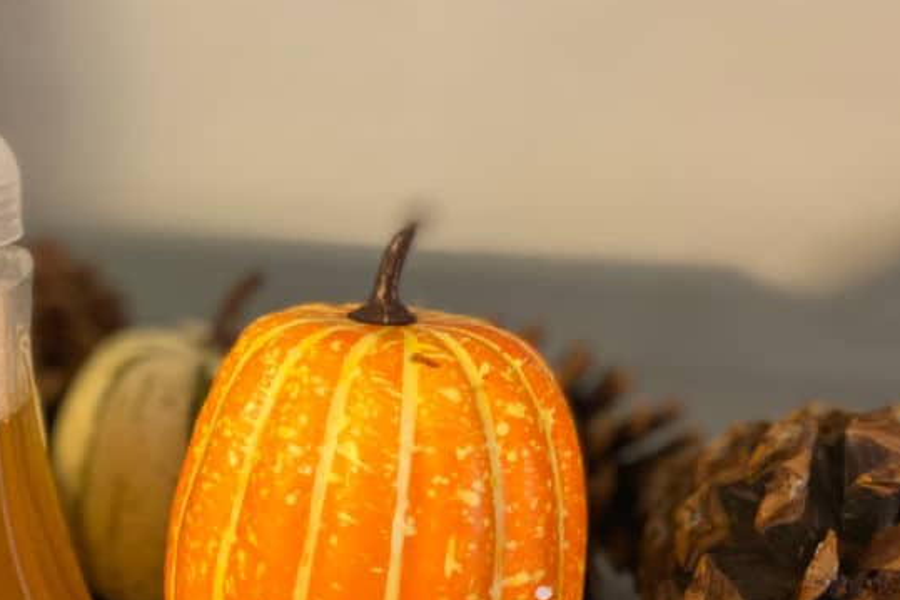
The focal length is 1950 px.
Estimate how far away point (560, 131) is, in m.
0.517
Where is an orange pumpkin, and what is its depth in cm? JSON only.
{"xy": [376, 554], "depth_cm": 32.8}
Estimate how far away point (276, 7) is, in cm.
53.3
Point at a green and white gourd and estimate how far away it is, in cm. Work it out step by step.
Pixel: (136, 450)
Edges: (99, 594), (246, 279)
Size in the image = √((246 - 99)² + (594 - 279)²) = 348 px
Real size ≈ 7.4 cm
Distance from the camera = focal length · real size / size in the image = 1950 · 7.4 / 348 = 41.5 cm
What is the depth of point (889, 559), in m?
0.336
